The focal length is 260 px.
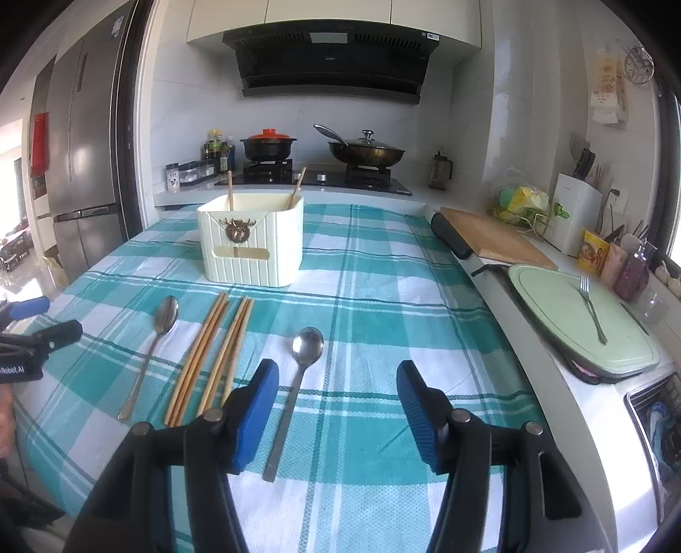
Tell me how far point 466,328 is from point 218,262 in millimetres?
397

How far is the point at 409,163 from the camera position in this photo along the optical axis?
1.212 m

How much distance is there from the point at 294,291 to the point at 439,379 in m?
0.247

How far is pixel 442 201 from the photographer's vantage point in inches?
33.79

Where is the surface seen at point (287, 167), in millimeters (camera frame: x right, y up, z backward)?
(-216, 566, -1055)

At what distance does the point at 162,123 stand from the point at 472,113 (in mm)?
1276

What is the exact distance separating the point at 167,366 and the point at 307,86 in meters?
1.294

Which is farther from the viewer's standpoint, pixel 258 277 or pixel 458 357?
pixel 258 277

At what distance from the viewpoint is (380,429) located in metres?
0.219

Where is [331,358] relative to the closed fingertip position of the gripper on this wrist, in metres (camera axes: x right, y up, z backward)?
(-0.007, -0.037, -0.165)

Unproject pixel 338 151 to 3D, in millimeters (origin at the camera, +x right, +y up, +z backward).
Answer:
(8, 559, -916)

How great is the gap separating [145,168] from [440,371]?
3.609 feet

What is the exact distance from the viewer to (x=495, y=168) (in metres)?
0.752

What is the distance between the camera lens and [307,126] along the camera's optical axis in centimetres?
114.9

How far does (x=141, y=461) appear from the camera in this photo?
4.7 centimetres

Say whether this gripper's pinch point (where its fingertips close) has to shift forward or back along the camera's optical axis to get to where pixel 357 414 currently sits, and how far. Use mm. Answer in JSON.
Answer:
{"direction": "forward", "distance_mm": 104}

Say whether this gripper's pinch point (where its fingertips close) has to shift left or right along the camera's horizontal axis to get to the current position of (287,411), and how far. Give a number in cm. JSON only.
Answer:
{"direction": "left", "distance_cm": 4.8}

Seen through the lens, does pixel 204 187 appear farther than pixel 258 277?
Yes

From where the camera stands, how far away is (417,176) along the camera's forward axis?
1241 mm

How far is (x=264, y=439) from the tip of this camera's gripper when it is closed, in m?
0.135

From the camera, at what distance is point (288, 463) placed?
185mm

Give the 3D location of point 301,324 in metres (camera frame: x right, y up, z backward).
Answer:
(-0.046, -0.039, -0.343)

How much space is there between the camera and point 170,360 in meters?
0.259

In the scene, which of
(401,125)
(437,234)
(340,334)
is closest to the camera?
(340,334)

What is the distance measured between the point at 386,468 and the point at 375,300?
10.04 inches

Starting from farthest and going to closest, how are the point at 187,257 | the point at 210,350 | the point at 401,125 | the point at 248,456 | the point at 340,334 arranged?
the point at 401,125 > the point at 187,257 > the point at 340,334 > the point at 210,350 > the point at 248,456
